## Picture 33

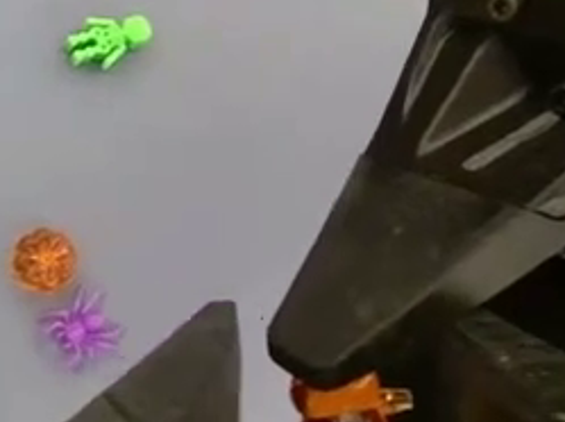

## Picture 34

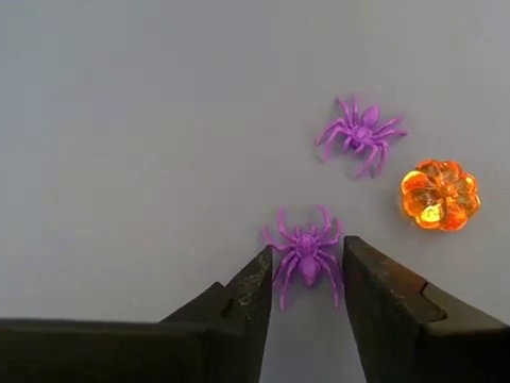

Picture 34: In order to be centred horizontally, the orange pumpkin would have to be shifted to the left.
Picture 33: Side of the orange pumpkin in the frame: left.
